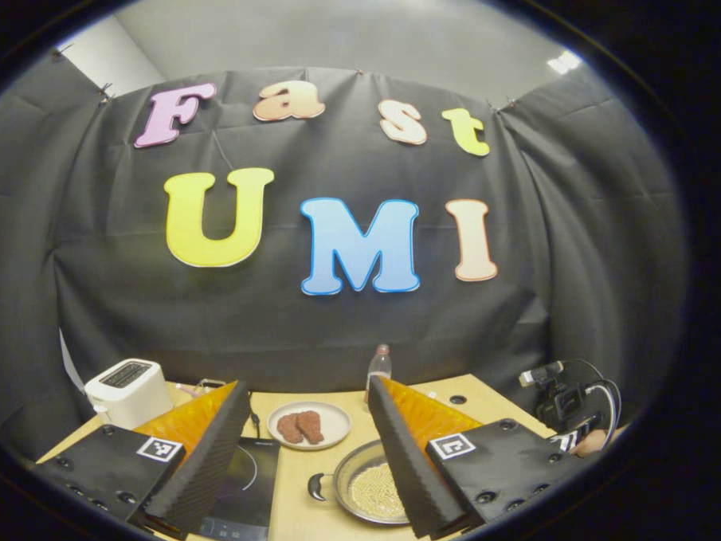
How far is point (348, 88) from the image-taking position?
767 mm

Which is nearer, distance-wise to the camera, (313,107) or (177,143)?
(177,143)

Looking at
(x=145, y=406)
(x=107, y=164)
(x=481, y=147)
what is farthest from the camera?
(x=481, y=147)

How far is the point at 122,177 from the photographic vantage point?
51.1cm

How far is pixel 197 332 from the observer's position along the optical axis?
613mm

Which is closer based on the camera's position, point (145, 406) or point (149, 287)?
point (145, 406)

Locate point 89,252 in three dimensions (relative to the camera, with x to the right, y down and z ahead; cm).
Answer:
(-86.8, -7.2, 46.9)

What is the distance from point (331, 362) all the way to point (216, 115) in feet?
3.375

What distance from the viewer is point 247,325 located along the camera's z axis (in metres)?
0.649

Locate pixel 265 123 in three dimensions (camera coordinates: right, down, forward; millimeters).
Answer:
(-284, -565, 674)

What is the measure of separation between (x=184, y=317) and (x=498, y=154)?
1.371m

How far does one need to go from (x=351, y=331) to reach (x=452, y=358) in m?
0.387

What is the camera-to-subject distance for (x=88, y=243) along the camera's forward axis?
467 mm

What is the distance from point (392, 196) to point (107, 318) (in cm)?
104.9

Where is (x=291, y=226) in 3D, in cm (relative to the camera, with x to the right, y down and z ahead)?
(-18.7, -13.8, 67.0)

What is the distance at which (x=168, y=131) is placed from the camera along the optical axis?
0.573 metres

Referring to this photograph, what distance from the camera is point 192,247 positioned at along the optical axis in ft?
1.942

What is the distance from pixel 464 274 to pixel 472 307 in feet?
0.428

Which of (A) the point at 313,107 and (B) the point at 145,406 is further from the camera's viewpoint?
(A) the point at 313,107

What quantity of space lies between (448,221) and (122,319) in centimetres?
113.0

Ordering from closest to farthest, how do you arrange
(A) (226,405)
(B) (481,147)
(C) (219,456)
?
(C) (219,456)
(A) (226,405)
(B) (481,147)

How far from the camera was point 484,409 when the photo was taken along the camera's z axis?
1.840ft

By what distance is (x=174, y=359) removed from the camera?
1.972 feet
